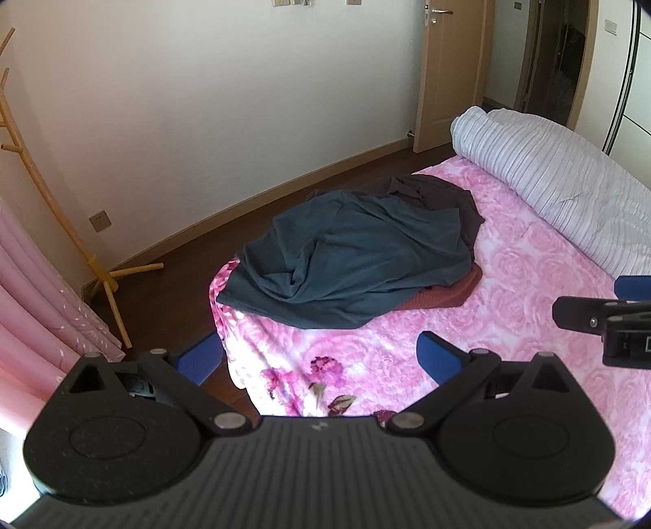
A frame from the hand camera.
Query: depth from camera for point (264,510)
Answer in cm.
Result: The z-distance from the camera to point (264,510) is 4 cm.
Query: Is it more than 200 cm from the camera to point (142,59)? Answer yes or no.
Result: No.
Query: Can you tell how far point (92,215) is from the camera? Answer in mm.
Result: From the lens, point (92,215) is about 1191 mm away.
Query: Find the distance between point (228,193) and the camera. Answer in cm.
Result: In this image, the depth of point (228,193) is roughly 165 cm.
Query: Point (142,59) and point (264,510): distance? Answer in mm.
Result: Measured point to point, point (142,59) and point (264,510) are 1481 mm apart.
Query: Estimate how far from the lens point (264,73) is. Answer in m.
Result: The camera is separated from point (264,73) by 1.26 m.
